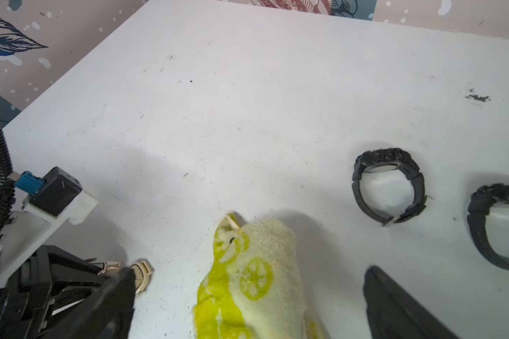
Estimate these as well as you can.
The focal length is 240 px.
Projected onto the approach axis, the distance from the fingertips to the crumpled yellow-green cloth at pixel (254, 282) comes to 64 millimeters.
In the gripper frame, the vertical correction needed to align with the crumpled yellow-green cloth at pixel (254, 282) is 94 millimeters down.
